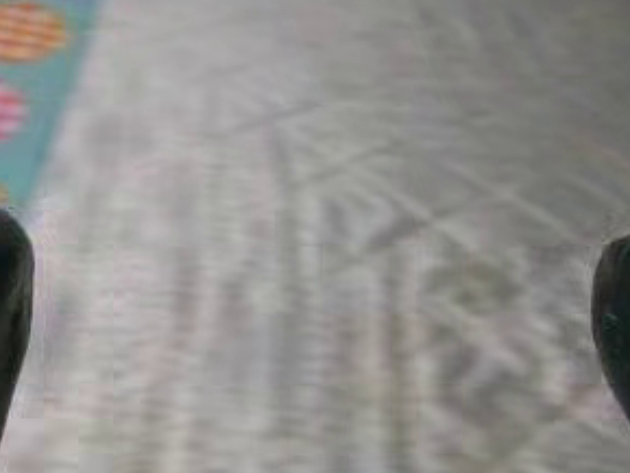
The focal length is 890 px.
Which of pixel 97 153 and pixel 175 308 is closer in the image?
pixel 175 308

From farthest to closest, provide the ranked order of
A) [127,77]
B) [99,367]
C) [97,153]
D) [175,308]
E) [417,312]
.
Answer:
[127,77] → [97,153] → [417,312] → [175,308] → [99,367]

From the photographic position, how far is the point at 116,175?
68.9cm

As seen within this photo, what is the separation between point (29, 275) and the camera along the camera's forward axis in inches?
3.97

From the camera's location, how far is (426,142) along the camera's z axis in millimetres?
835

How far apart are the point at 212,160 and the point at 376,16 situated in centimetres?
41.1

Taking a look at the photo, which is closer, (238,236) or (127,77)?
(238,236)

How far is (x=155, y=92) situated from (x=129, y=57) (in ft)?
0.211

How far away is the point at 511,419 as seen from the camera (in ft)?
1.864

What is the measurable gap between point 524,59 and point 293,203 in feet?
1.527

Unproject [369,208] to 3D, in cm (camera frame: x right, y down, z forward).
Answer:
(4.4, -2.3, 72.6)

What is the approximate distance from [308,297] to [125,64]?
34.5 centimetres

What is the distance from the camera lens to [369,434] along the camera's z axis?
531mm

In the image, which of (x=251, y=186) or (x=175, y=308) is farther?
(x=251, y=186)

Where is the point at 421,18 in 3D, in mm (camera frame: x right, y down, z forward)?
(130, -266, 1082)

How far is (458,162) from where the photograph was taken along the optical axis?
0.818 metres

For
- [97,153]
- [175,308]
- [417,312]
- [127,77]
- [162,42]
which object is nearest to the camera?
[175,308]

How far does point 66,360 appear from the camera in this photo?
0.525 metres

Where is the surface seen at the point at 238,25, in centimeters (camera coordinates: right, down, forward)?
(-8.3, -22.9, 95.2)

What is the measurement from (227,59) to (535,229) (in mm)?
347

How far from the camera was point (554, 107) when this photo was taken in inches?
37.72

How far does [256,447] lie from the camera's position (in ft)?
1.657

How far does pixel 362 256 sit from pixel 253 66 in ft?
0.976
